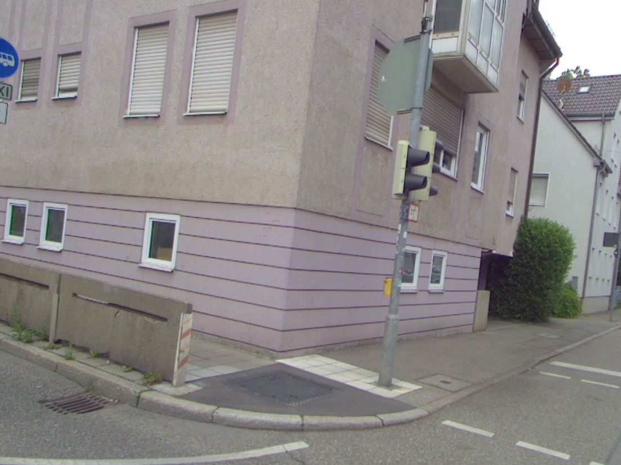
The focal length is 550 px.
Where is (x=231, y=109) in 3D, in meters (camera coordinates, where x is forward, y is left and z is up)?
(7.69, 1.05, 1.60)

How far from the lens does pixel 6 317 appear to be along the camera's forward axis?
23.5 feet

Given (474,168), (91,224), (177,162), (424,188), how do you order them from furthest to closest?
1. (474,168)
2. (91,224)
3. (177,162)
4. (424,188)

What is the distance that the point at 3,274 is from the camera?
7.34m

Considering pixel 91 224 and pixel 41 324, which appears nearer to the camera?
pixel 41 324

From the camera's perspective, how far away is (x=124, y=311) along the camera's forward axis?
5924 mm

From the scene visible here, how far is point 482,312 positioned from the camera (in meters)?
12.9

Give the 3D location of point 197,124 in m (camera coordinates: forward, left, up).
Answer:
(7.99, 1.57, 1.45)

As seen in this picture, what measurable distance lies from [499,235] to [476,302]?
190 cm

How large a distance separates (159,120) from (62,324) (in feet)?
11.1

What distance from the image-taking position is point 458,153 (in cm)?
1096

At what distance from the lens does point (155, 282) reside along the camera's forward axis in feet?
27.3

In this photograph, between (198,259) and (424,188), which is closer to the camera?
(424,188)

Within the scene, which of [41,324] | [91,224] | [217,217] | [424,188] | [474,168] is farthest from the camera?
[474,168]

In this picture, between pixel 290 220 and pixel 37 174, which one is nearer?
pixel 290 220

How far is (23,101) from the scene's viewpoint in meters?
10.8

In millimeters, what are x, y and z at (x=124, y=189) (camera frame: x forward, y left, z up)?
(8933, 2887, 633)

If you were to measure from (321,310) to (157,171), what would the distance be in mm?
3229

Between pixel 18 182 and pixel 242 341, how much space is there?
619cm

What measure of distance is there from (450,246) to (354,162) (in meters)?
4.00

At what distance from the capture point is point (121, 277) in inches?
348

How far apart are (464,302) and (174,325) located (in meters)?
8.04

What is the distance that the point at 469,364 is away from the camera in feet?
27.9
